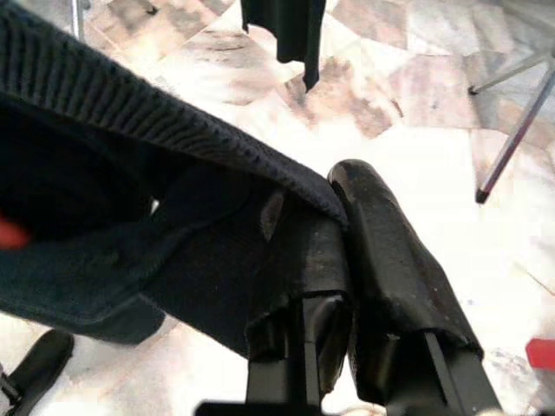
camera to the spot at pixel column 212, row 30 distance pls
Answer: 113.7 cm.
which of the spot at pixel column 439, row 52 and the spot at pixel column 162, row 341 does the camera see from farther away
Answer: The spot at pixel column 439, row 52.
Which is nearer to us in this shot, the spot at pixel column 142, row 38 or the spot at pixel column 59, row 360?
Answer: The spot at pixel column 59, row 360.
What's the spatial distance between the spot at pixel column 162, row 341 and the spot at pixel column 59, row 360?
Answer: 18.2 cm.
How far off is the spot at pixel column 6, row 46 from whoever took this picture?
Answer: 6.6 cm.
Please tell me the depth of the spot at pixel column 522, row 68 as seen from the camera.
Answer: 88.8 cm.
